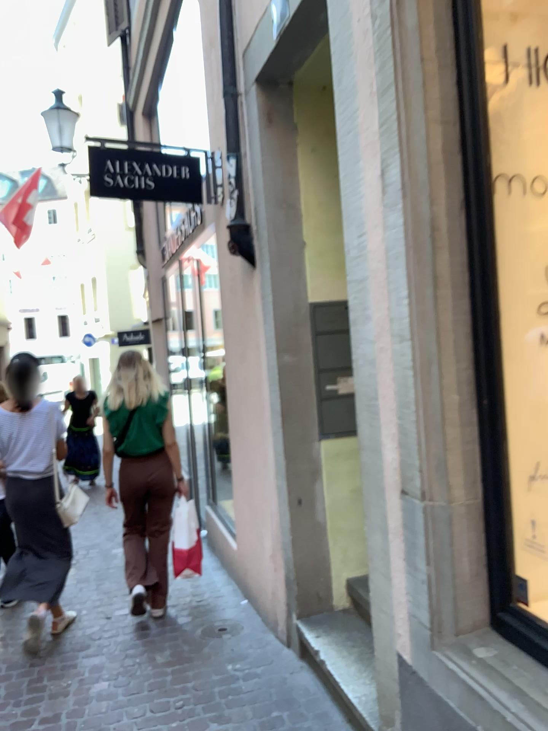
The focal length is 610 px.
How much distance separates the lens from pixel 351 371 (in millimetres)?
2848

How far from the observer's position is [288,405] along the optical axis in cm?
295

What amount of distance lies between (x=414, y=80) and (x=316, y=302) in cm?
152

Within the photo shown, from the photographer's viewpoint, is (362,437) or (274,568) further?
(274,568)

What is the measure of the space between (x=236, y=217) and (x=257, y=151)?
380mm

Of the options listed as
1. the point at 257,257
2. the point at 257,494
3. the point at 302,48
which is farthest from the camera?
the point at 257,494

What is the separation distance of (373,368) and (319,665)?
1480mm

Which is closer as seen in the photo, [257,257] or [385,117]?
[385,117]

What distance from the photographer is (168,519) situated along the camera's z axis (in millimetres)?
3779

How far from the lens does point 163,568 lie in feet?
12.4

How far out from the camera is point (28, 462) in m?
3.46

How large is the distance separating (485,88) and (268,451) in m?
1.96

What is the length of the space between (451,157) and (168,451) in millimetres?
2708

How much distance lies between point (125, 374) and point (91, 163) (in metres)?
1.23

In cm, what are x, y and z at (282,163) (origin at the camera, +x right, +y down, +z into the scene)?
(4, -96, 292)

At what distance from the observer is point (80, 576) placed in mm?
4547

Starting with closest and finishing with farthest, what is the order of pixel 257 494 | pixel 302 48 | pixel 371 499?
pixel 371 499 → pixel 302 48 → pixel 257 494

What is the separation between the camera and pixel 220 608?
147 inches

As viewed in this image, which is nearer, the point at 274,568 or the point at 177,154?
the point at 274,568

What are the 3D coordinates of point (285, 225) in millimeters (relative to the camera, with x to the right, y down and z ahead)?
(49, -659, 2928)

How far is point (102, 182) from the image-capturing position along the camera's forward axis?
3.45m

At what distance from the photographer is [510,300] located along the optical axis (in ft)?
5.56

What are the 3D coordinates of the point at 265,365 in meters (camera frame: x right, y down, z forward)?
(-0.05, 0.01, 2.96)
